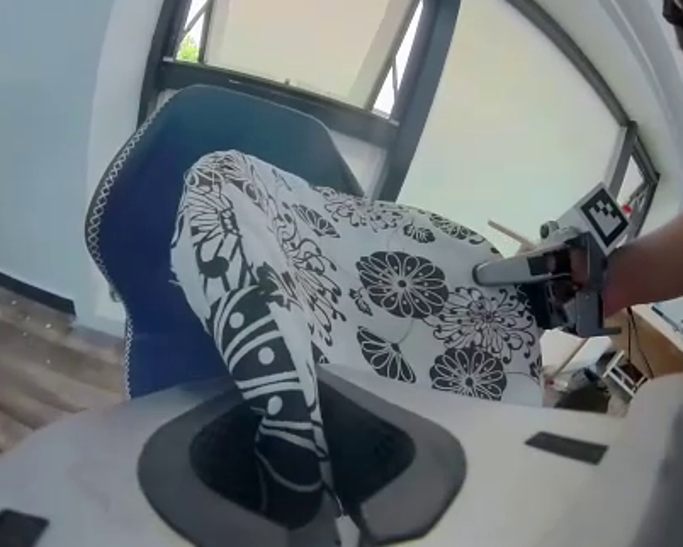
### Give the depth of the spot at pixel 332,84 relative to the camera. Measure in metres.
approx. 0.906 m

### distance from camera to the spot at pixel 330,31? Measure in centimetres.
approx. 72.3 cm

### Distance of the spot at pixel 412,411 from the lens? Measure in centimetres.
approx. 7.7 cm

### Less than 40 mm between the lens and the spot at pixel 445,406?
no

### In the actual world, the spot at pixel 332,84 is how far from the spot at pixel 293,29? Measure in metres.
approx. 0.275 m

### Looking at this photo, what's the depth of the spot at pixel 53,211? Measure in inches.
approx. 20.6 in

